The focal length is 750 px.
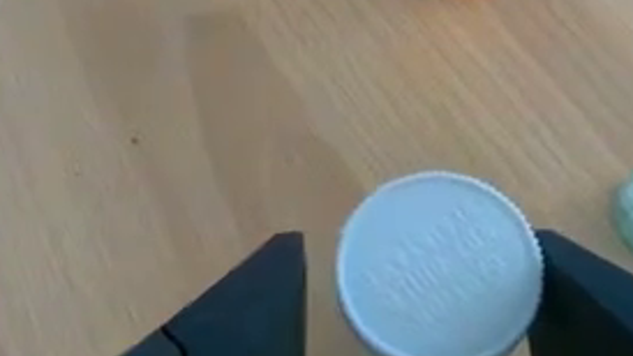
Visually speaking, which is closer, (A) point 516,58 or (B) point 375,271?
(B) point 375,271

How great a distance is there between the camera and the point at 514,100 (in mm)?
179

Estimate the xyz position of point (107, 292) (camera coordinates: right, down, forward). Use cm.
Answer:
(-4.2, 2.3, 15.7)

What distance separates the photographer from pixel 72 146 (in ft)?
0.557

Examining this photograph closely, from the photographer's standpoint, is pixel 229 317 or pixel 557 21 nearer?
pixel 229 317

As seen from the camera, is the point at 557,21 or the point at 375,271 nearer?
the point at 375,271

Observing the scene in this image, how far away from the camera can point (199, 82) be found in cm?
17.8

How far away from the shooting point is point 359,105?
0.177 meters

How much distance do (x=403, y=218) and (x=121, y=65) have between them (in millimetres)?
104

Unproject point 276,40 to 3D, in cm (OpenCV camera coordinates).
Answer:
(-1.0, -3.4, 18.3)

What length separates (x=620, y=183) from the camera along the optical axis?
0.564 feet

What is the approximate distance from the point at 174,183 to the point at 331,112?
40mm

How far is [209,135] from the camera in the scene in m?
0.172

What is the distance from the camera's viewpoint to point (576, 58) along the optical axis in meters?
0.185

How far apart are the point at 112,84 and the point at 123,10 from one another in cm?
2.1

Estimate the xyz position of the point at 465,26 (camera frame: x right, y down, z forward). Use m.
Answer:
(0.038, -0.039, 0.188)

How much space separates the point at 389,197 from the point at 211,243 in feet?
0.231

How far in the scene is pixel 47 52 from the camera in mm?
179

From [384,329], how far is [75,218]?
0.093 metres

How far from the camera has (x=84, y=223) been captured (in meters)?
0.162

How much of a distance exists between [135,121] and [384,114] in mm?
58
